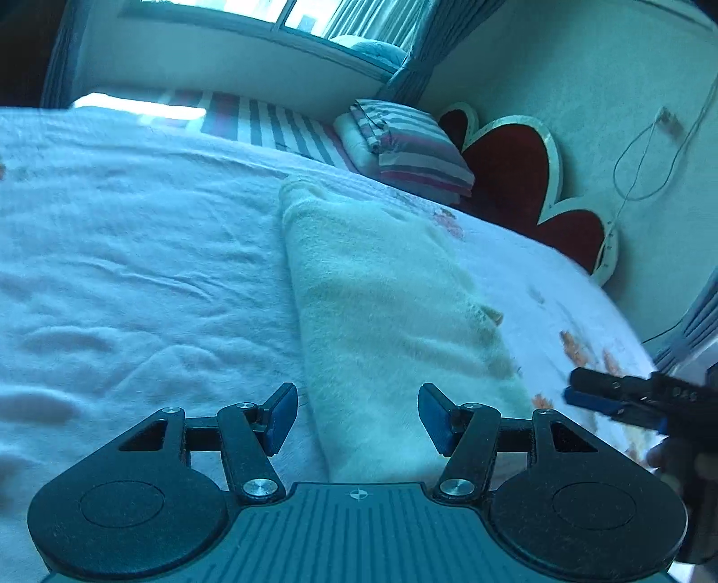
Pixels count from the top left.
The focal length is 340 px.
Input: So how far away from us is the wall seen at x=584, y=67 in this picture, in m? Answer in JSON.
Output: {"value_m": 1.060}
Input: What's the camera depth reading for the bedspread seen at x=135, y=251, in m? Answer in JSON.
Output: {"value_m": 0.216}
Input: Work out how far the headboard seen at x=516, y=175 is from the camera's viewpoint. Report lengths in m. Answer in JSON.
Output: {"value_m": 1.439}
